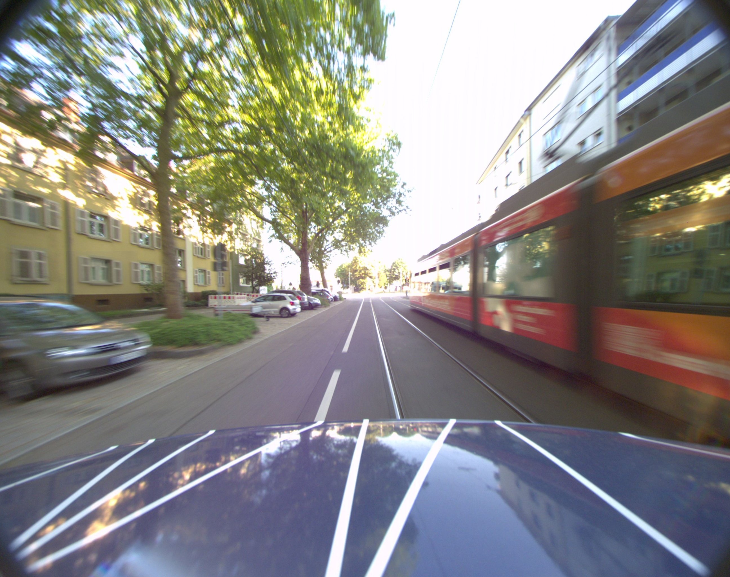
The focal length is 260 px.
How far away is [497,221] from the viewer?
19.5 ft

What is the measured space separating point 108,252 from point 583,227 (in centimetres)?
2472

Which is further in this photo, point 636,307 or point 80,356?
point 80,356

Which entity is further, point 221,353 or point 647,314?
point 221,353

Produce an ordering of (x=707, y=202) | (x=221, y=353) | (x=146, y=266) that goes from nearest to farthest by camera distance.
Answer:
(x=707, y=202), (x=221, y=353), (x=146, y=266)

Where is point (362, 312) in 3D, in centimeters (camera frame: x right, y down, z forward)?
(-26, 145, 1733)

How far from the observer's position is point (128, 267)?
1876 cm

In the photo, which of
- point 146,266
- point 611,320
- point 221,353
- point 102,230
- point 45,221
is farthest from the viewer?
point 146,266

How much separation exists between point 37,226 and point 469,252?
71.3 ft

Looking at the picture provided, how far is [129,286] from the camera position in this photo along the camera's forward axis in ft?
61.7

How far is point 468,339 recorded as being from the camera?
7.58 m

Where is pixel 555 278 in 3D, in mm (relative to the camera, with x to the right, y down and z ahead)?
(2850, -194, 3871)

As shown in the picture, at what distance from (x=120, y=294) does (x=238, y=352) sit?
57.2 feet

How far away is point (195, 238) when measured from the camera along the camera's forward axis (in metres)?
26.0

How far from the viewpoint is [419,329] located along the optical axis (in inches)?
384

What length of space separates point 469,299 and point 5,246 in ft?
69.5

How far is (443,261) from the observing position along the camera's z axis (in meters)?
9.56

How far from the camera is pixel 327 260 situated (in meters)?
41.6

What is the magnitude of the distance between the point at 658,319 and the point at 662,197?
1.16 m

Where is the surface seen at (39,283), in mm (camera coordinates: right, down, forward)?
(-17364, -451, 13616)

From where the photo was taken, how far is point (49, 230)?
14.2 m

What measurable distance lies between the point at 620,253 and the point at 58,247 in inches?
927
